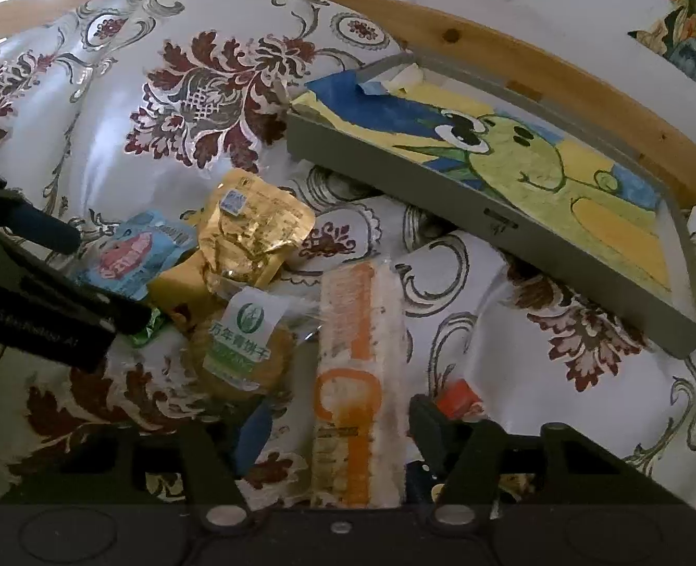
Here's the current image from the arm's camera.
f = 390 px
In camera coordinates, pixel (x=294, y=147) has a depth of 11.3 in.
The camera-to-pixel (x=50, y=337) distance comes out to 4.0 in.
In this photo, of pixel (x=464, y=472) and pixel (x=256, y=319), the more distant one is pixel (x=256, y=319).
